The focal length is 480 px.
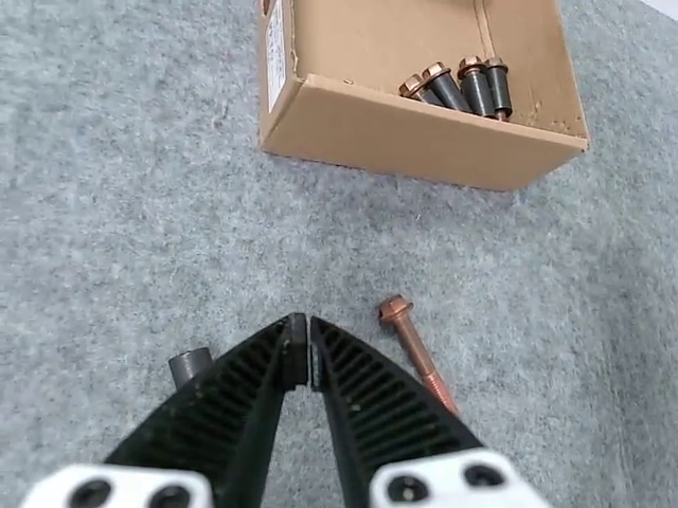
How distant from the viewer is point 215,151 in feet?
0.87

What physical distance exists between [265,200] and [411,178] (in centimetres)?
10.0

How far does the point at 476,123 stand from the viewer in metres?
0.25

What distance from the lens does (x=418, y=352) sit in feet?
0.84

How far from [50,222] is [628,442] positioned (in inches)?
13.87

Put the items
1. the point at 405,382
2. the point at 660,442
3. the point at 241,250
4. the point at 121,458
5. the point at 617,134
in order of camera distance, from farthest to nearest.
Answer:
1. the point at 617,134
2. the point at 660,442
3. the point at 241,250
4. the point at 405,382
5. the point at 121,458

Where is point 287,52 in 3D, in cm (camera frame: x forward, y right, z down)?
(23.0, -1.9, -9.3)

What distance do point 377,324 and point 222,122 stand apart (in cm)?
14.4

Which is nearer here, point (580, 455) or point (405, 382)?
point (405, 382)

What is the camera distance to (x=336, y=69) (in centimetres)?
31.5

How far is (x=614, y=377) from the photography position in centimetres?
31.4

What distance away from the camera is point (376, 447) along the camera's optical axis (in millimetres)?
85

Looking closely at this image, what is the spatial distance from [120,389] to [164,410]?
0.14 metres

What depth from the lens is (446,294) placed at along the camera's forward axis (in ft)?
0.95

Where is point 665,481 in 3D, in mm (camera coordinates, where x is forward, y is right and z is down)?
(299, 213, 148)

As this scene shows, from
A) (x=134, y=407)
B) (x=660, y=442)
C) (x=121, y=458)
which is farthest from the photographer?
(x=660, y=442)

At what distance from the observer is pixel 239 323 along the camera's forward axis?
242 millimetres

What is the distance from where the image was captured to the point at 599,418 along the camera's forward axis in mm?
298

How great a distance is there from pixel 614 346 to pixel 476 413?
4.93 inches

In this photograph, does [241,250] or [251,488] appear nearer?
[251,488]

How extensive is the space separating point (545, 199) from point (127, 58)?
0.29m

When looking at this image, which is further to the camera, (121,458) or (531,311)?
(531,311)

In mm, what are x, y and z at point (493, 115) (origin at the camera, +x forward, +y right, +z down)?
(329, 114, -89)
